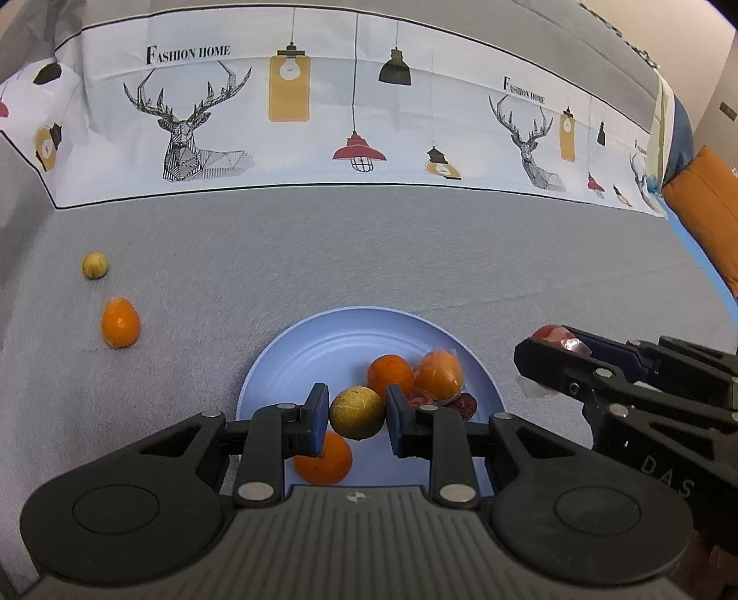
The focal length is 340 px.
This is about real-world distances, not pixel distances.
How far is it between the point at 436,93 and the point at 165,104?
0.428 metres

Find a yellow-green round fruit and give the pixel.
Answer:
(356, 411)

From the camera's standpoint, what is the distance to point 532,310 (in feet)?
1.173

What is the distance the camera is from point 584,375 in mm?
115

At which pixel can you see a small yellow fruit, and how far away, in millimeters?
(95, 265), 251 millimeters

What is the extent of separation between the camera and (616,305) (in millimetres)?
407

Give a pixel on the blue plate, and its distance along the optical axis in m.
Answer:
(322, 350), 0.267 m

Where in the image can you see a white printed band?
(355, 120)

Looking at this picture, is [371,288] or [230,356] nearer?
[230,356]

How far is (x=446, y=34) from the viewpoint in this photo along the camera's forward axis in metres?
0.432

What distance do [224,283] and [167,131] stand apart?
28.1 centimetres

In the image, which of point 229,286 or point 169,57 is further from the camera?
point 169,57

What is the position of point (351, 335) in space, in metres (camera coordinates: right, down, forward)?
(-0.006, 0.020, 0.277)

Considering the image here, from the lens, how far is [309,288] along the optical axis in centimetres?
31.3

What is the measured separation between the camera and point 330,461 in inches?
7.63

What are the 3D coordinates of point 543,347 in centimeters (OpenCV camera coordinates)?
(8.1, 1.7, 13.6)

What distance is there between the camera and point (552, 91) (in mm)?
546

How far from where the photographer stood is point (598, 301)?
40.2cm

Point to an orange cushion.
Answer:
[711,221]

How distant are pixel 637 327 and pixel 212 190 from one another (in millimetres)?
613

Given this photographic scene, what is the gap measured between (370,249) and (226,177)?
0.676 ft

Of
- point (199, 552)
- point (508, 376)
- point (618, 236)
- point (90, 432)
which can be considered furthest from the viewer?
point (618, 236)
